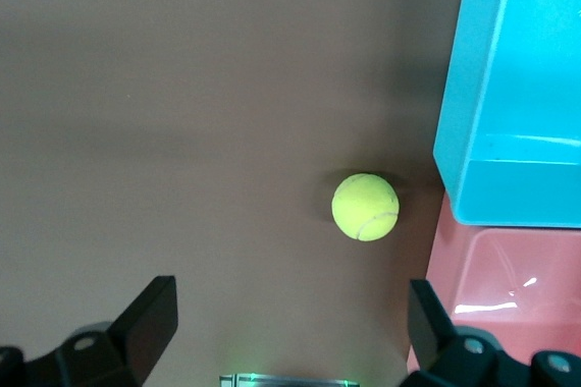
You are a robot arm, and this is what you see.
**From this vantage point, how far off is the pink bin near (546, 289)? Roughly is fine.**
485 mm, roughly.

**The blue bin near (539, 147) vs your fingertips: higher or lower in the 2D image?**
The blue bin near (539, 147) is higher in the 2D image.

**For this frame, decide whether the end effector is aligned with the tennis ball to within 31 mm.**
No.

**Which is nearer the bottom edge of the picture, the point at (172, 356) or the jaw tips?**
The point at (172, 356) is nearer the bottom of the picture than the jaw tips.

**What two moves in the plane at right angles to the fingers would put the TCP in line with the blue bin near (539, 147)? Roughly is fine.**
About 242 mm right and 28 mm up.

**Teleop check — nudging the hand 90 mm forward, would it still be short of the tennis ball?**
Yes.

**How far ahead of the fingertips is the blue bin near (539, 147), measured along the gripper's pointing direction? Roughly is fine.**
250 mm along the approach axis.

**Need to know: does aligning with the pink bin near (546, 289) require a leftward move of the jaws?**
No.

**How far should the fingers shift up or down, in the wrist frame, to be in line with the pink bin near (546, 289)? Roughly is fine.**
157 mm down.

